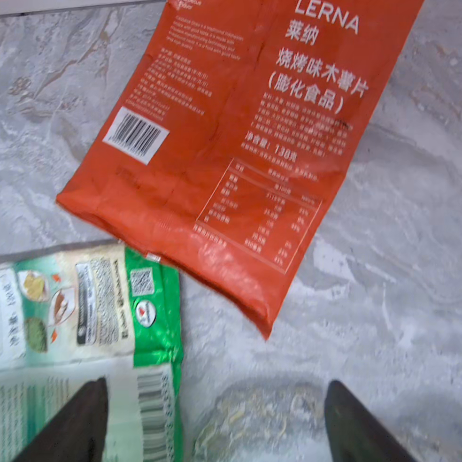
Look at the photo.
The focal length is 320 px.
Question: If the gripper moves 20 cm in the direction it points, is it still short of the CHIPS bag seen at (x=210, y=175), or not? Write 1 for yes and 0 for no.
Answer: 0

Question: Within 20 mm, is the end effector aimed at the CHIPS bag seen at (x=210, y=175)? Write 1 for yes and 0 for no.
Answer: 1

